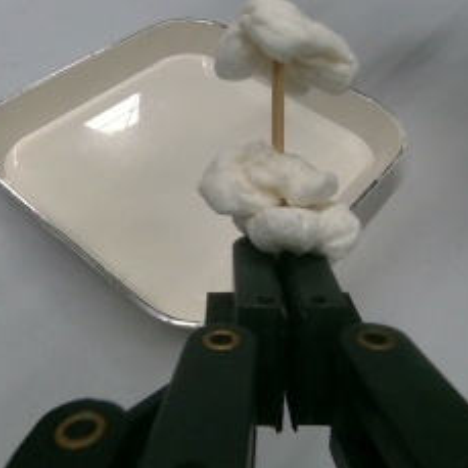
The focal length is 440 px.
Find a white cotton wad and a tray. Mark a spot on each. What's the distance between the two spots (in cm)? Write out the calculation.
White cotton wad: pixel (272, 33), depth ~ 9.2 cm
Tray: pixel (99, 146), depth ~ 20.5 cm
Offset in the image plane ~ 6.8 cm
Depth offset = 20.5 - 9.2 = 11.3 cm
Distance = sqrt(offset in the image plane**2 + depth offset**2) = sqrt(6.8**2 + 11.3**2) = 13.2 cm
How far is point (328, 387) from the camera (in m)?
0.074
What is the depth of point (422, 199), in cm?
19.9
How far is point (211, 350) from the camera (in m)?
0.067
